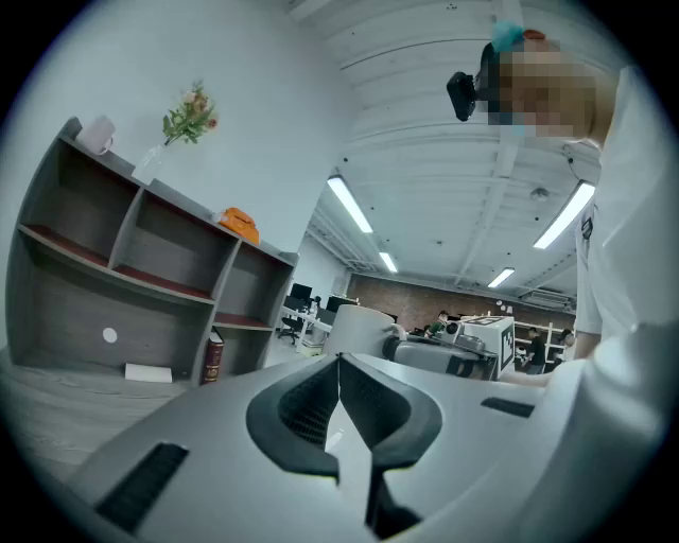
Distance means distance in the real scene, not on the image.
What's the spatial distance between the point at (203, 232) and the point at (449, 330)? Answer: 71.9cm
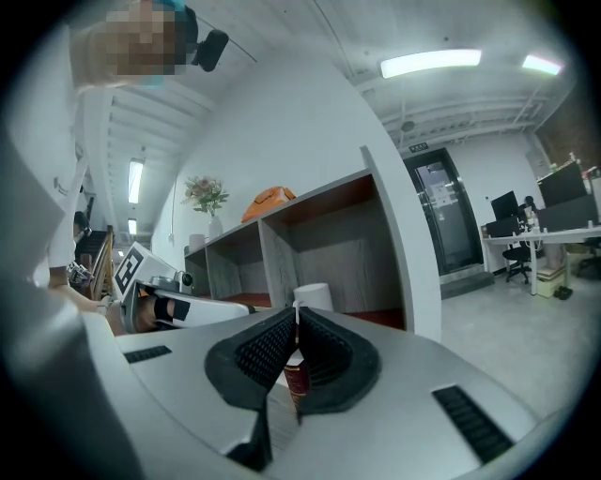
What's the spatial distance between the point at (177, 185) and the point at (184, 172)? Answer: 30.5cm
